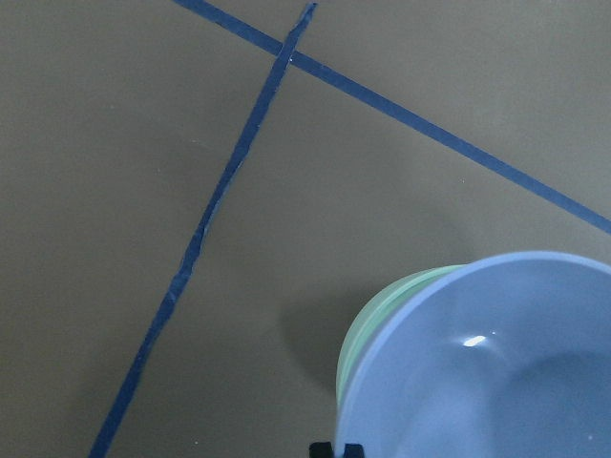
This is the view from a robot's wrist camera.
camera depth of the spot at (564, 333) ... 216 millimeters
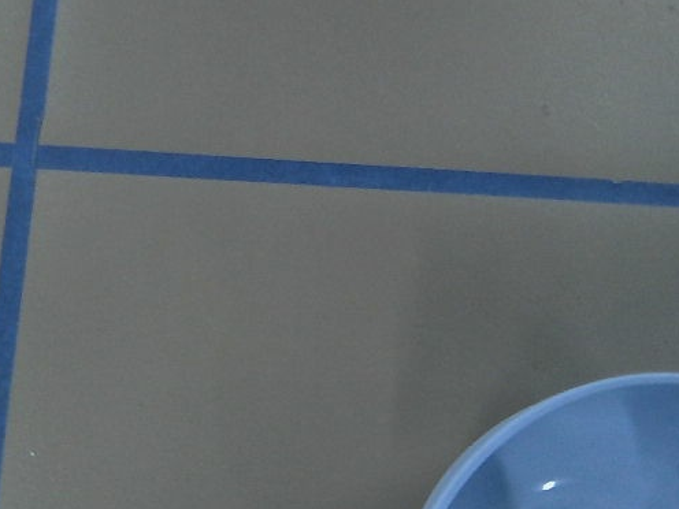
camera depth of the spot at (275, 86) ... 259 millimeters
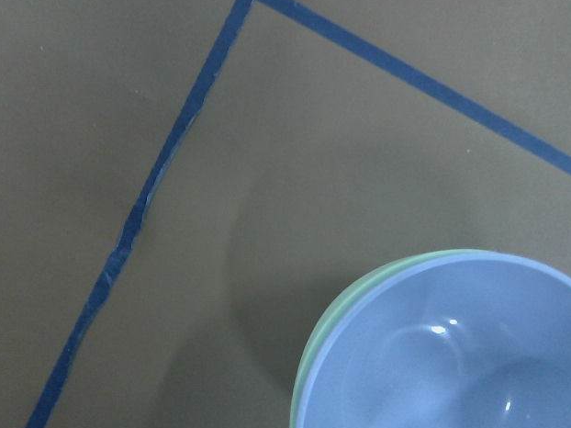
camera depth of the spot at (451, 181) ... 253 millimeters
